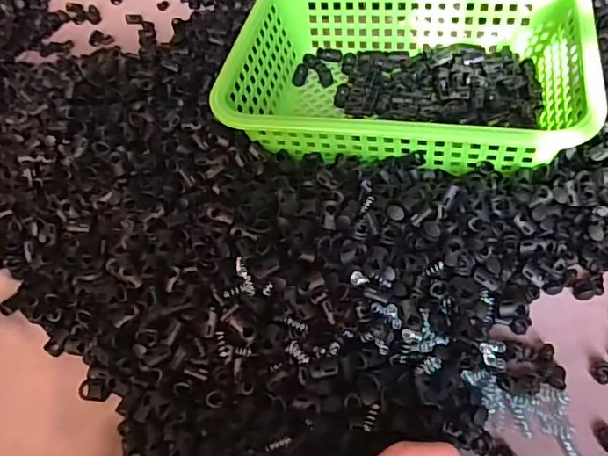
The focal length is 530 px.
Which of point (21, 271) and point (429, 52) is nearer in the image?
point (21, 271)

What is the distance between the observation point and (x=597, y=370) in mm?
346

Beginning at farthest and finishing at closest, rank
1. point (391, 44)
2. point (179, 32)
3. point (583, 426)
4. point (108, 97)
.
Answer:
point (179, 32)
point (391, 44)
point (108, 97)
point (583, 426)

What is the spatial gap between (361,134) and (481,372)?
0.648 feet

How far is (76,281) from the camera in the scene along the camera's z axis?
0.41m

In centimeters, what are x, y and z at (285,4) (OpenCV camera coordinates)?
(-1.8, -22.7, 54.3)

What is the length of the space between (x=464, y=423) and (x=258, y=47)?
366mm

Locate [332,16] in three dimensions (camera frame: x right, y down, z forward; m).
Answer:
(0.030, -0.220, 0.553)

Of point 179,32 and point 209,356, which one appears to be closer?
point 209,356

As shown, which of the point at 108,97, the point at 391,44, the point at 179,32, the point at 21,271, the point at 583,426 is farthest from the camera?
the point at 179,32

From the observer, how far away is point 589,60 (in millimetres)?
406

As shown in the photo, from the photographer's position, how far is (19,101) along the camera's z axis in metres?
0.50

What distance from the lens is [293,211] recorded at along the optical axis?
0.38 m

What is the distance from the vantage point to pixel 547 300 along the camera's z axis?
1.248 feet

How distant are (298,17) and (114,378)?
391 mm

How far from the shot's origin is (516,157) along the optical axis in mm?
401

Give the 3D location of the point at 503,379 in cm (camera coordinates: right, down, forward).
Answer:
(12.8, 9.7, 34.2)

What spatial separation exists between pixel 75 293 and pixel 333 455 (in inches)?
8.99

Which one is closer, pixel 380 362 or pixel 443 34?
pixel 380 362

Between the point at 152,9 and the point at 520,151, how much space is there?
0.51 metres

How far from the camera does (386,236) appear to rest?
36.3cm

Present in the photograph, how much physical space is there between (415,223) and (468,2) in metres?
0.27

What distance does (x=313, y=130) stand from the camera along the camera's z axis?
428mm
